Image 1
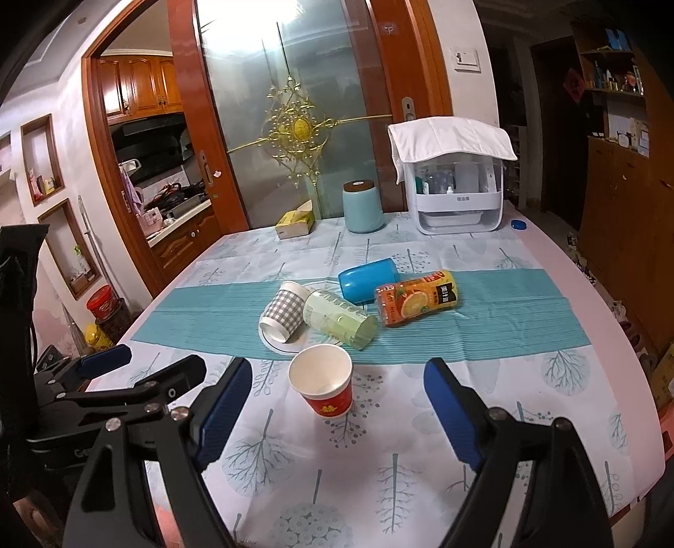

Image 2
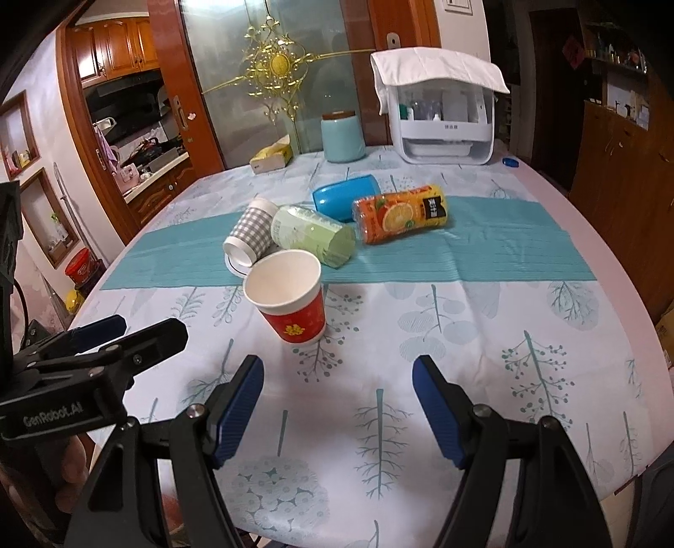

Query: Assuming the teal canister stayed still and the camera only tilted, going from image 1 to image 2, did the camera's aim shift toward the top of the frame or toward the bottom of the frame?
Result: toward the bottom of the frame
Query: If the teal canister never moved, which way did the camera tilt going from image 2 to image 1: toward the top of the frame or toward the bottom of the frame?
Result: toward the top of the frame
